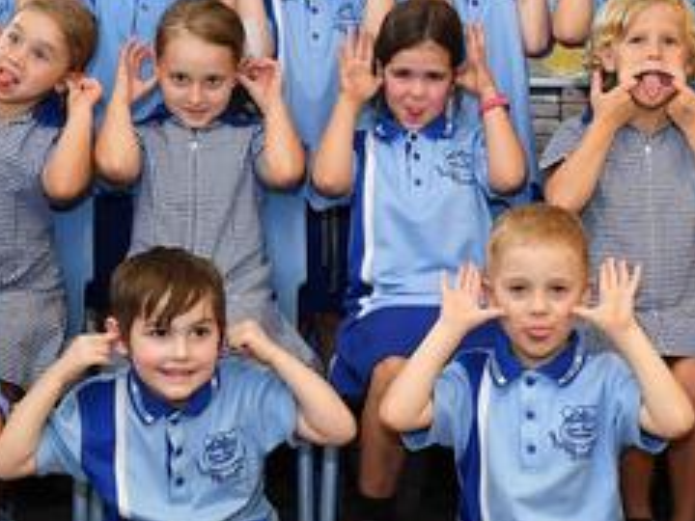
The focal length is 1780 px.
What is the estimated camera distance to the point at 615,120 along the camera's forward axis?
109 inches

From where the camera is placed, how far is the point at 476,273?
2.49 meters

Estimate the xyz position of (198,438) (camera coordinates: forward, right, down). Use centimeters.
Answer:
(254, -21, 25)

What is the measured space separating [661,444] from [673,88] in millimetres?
604

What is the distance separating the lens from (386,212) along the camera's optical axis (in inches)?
115

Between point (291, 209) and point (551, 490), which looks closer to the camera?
point (551, 490)

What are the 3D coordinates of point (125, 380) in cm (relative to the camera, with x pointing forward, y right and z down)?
(257, -31, 17)

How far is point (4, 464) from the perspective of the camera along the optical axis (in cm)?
258

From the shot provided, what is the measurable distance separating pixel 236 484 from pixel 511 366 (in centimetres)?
42

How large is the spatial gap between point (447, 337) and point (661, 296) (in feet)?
1.57

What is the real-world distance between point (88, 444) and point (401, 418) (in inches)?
17.4

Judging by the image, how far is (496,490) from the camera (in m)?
2.47

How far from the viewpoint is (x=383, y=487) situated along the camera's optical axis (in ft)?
9.30

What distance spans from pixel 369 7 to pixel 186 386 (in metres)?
0.96

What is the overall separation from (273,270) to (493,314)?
73 cm

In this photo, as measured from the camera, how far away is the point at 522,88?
316 centimetres

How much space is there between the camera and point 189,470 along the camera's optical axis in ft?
8.32

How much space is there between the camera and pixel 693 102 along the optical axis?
9.00ft

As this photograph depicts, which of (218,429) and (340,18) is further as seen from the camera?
(340,18)

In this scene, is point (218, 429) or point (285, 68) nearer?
point (218, 429)

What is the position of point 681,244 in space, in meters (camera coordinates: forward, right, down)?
(2.79, 0.53, -0.02)
